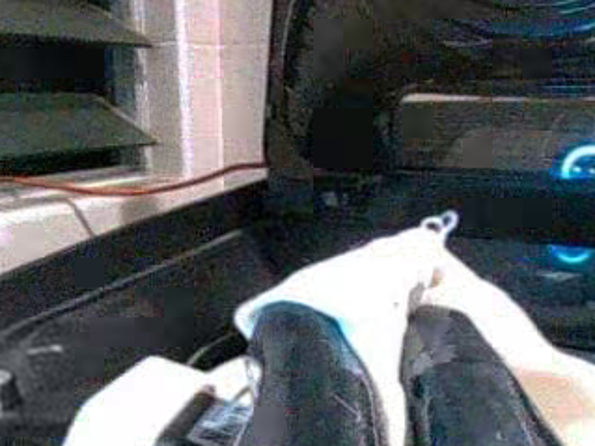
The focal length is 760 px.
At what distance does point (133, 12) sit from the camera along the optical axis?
109.9 centimetres

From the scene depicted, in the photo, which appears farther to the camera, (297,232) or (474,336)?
(297,232)

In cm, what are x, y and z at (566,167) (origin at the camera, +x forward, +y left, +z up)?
(56.9, -20.4, 4.2)

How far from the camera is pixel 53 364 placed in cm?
43.9

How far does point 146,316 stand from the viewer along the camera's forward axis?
0.545 meters

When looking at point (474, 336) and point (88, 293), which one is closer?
point (474, 336)

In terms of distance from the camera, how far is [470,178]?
0.612m

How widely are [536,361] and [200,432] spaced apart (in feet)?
0.174

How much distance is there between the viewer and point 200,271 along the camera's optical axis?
61.4 cm

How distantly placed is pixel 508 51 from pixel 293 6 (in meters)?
0.182

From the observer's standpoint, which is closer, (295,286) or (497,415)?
(497,415)

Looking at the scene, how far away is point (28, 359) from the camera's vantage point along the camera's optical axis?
43.5 centimetres

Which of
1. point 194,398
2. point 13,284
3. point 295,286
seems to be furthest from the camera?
point 13,284

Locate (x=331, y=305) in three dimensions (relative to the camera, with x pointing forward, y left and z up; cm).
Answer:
(8.7, -0.4, -1.0)

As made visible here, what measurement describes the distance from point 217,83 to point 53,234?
358mm

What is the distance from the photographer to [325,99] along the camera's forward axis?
64.1cm

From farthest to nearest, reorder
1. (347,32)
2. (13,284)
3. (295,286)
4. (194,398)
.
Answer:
(347,32) > (13,284) > (194,398) > (295,286)

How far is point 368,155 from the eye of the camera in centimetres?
64.3

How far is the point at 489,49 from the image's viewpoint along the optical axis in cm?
56.7

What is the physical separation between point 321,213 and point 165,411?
0.557m

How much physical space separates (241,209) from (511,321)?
0.587 metres

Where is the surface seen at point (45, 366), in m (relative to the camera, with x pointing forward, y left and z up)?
(0.434, 0.147, -0.084)
